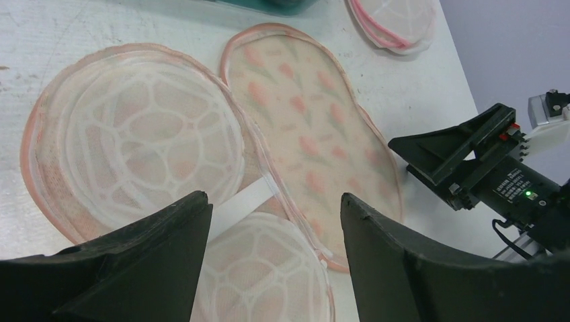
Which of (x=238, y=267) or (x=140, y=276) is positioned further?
(x=238, y=267)

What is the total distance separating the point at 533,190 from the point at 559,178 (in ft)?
1.18

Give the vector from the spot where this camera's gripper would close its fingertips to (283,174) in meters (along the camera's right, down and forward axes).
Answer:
(0.006, -0.007, 0.171)

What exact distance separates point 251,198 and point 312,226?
0.09 m

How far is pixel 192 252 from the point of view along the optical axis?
0.12m

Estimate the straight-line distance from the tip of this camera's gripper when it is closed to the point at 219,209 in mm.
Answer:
123

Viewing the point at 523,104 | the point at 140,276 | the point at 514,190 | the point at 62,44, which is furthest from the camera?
the point at 523,104

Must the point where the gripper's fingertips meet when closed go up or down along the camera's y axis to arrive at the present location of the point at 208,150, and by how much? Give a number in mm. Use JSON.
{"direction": "up", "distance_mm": 30}

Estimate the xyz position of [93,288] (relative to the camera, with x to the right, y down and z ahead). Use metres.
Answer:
(-0.040, 0.026, 0.060)

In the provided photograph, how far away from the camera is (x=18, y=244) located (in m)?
0.20

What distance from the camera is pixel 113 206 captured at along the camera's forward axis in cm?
22.1

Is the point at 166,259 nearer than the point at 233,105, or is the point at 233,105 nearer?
the point at 166,259

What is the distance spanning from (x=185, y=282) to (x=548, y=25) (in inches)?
27.90

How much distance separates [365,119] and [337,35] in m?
0.13

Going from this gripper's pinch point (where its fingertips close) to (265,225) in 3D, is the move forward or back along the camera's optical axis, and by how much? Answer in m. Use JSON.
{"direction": "forward", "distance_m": 0.126}

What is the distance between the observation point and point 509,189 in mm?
296

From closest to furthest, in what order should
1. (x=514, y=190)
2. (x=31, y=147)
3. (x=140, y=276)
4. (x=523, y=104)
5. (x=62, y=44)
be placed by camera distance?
1. (x=140, y=276)
2. (x=31, y=147)
3. (x=62, y=44)
4. (x=514, y=190)
5. (x=523, y=104)

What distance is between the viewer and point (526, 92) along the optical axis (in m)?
0.55

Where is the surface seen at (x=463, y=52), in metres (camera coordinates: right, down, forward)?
(0.393, -0.245, 0.628)

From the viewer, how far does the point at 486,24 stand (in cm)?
58.4

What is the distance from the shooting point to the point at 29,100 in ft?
0.73

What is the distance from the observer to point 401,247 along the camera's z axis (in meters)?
0.08

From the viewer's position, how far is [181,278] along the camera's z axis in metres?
0.11

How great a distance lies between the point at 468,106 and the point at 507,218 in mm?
346

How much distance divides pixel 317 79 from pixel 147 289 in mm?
341

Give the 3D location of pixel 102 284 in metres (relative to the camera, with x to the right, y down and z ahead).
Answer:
(-0.040, 0.026, 0.063)

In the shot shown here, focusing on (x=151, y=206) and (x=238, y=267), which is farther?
(x=238, y=267)
